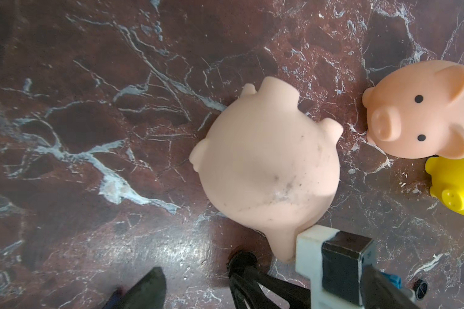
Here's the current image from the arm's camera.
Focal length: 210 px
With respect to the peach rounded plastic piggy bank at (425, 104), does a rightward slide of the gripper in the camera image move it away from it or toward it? toward it
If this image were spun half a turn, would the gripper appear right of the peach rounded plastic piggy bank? yes
